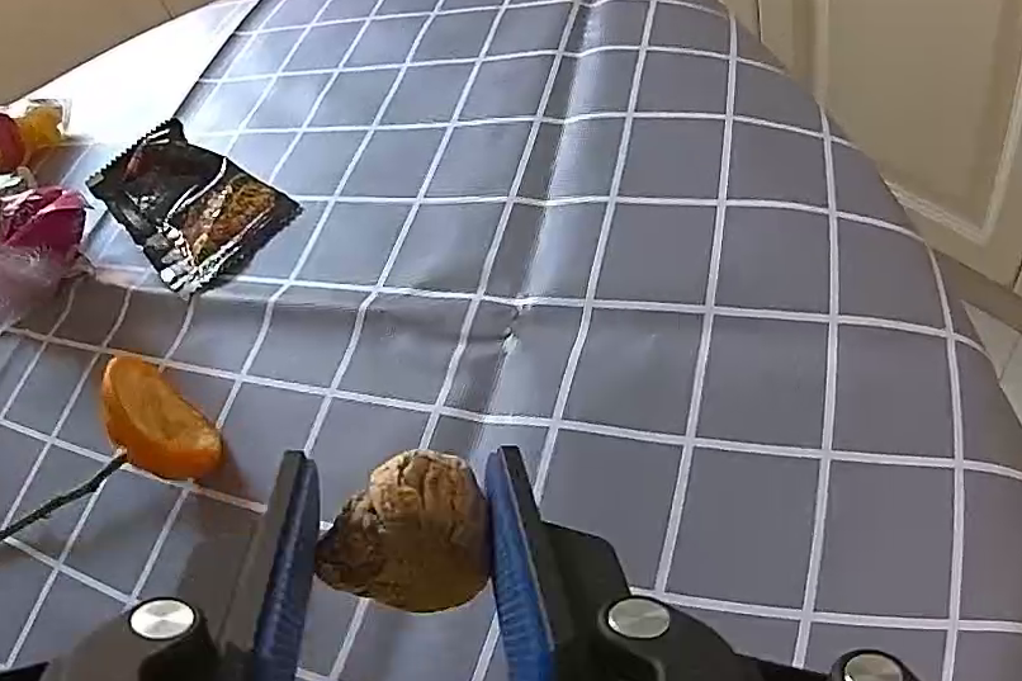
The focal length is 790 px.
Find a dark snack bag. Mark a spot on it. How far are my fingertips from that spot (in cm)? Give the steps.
Where the fingertips would meet: at (407, 495), depth ≈ 12.9 cm
Dark snack bag: at (194, 213), depth ≈ 29.6 cm
Ahead = object depth - fingertip depth = 29.6 - 12.9 = 16.7 cm
Right of the fingertips ≈ -8.1 cm
Down from the fingertips ≈ -6.2 cm
Total distance = √(ahead² + right² + down²) = √(16.7² + (-8.1)² + (-6.2)²) = 19.6 cm
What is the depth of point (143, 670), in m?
0.069
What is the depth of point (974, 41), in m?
0.623
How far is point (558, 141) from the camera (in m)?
0.260
